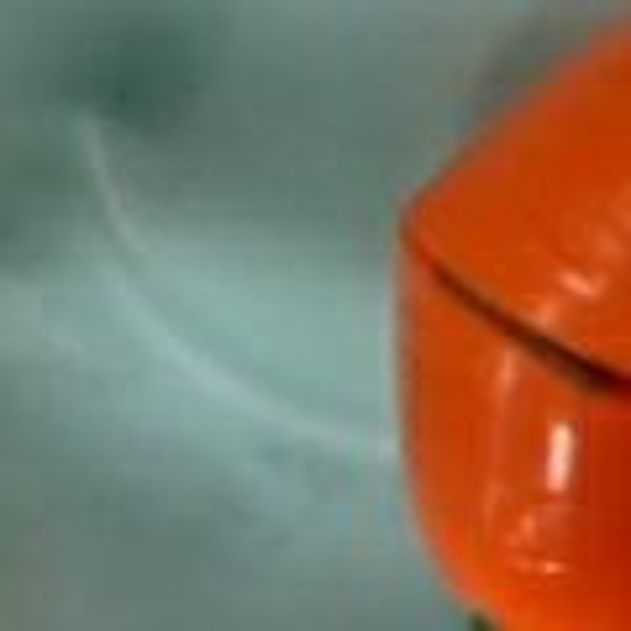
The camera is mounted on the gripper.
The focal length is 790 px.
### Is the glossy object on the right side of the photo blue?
No, it's orange.

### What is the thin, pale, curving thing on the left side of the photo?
A curved line, possibly a rim or reflection

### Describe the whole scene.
A shiny orange object with a dark slit fills part of the right side and is cut off by the edge of the photo. Behind it is a blurry, greyish-teal surface with a thin, pale curved line across it.

### Could you estimate how far the point seen at [197, 328] is from the camera? Reply in plain English.
About 9.4 cm.

### In this photo, does the spot at [370, 444] lie less than 12 cm from the point the shot was taken from?
Yes.

